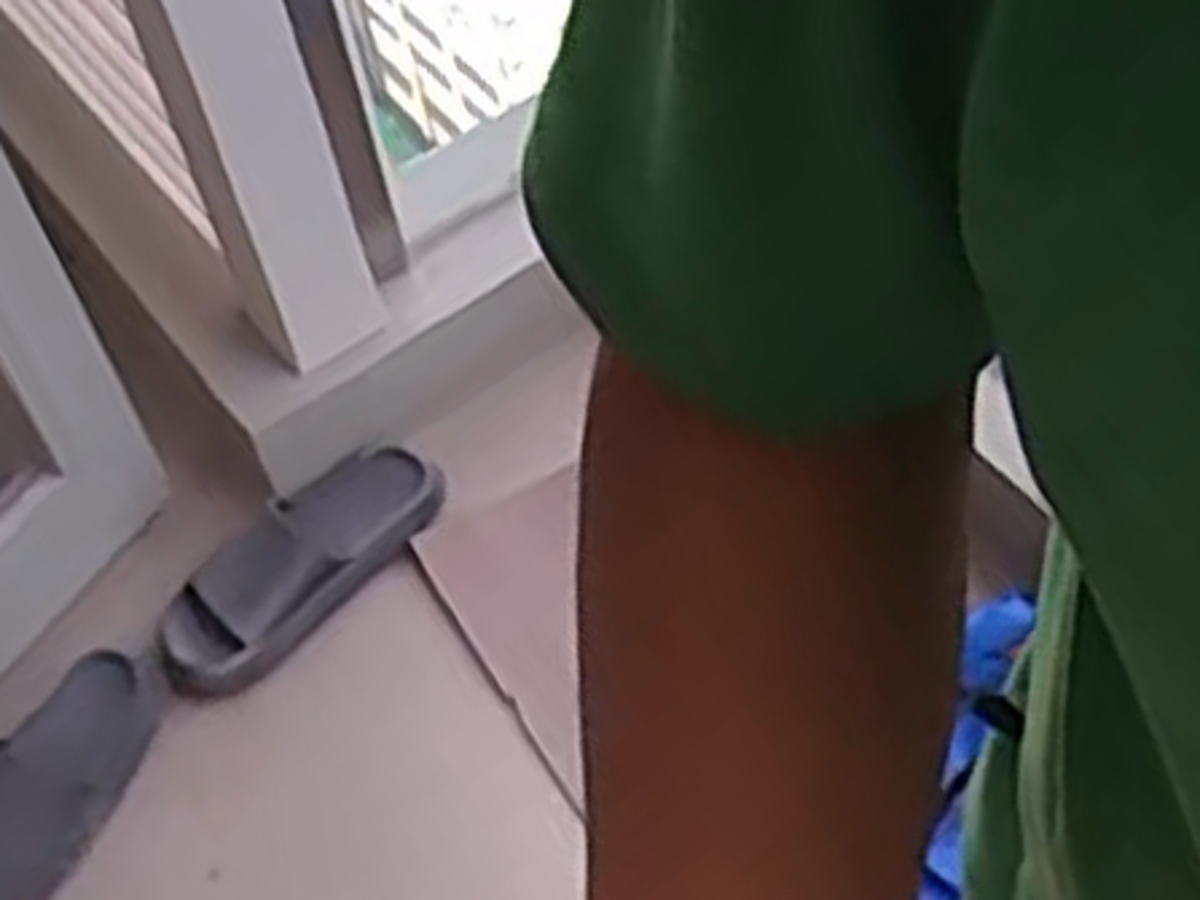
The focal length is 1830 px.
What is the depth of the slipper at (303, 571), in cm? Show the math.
Edge pixels: (170, 677), (417, 455)
True span parallel to the image plane ≈ 28.9 cm
Span in pixels = √((417 − 170)² + (677 − 455)²) = 332 px
Distance from the camera = focal length × true span / span in pixels = 1830 × 28.9 / 332 = 159.3 cm
